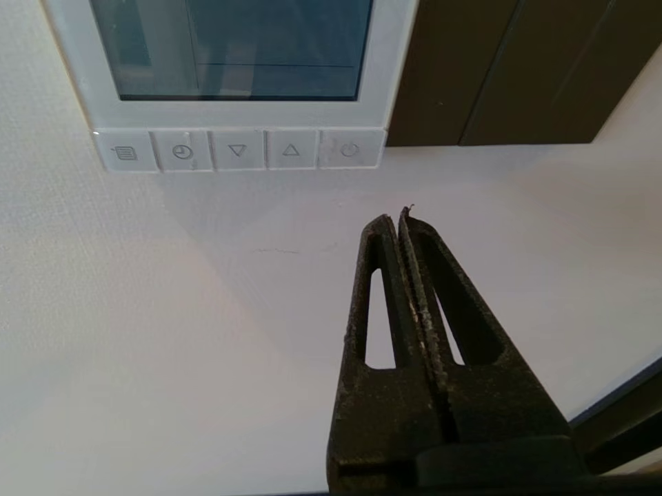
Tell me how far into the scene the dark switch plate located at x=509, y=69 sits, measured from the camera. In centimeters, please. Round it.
13
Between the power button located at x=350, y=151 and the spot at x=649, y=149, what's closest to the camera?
power button located at x=350, y=151
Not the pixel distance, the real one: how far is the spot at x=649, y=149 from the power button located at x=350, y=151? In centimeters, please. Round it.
13
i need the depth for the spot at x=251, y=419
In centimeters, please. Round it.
30
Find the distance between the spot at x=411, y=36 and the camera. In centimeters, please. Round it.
12
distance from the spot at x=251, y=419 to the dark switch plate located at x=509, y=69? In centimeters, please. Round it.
26
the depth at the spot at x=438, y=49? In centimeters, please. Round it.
12
